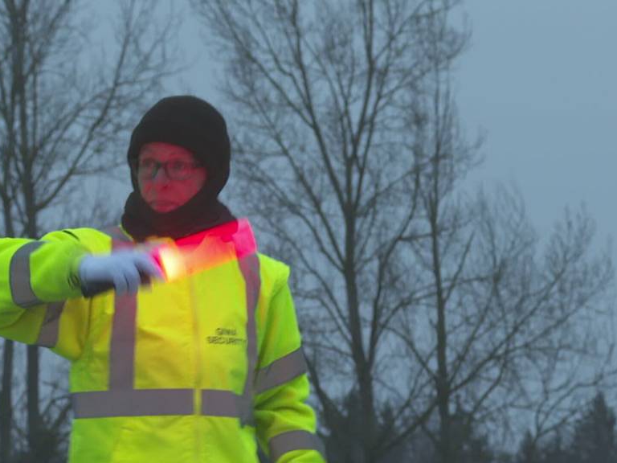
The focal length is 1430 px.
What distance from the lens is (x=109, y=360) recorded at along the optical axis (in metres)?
3.47

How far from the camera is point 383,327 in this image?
71.9ft

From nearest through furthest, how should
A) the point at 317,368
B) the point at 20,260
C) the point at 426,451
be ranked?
the point at 20,260 → the point at 317,368 → the point at 426,451

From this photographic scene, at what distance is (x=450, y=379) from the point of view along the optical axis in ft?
71.8

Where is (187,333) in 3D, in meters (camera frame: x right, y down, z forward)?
(-0.29, 0.25, 3.47)

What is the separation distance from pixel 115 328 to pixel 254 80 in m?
19.0

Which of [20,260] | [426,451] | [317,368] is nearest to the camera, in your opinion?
[20,260]

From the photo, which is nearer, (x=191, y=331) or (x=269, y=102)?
(x=191, y=331)

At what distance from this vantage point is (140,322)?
3454 mm

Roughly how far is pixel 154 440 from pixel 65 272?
1.72 feet

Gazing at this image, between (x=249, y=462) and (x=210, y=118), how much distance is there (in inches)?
34.7

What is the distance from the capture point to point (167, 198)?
11.8ft

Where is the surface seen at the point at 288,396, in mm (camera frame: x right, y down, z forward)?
(-55, 441, 3838)

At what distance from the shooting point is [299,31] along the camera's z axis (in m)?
22.8

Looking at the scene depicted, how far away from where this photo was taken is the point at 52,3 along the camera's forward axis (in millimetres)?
22400

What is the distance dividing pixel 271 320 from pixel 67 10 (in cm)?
1941

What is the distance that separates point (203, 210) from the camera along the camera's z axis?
366 centimetres

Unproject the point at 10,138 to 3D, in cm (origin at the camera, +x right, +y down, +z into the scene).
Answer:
(-441, -138, 2136)

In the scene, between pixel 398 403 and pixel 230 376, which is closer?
pixel 230 376

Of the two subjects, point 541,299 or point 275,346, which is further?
point 541,299

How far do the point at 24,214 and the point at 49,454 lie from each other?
3.59 metres

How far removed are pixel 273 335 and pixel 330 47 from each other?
19.1 meters

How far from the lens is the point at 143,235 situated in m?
3.59
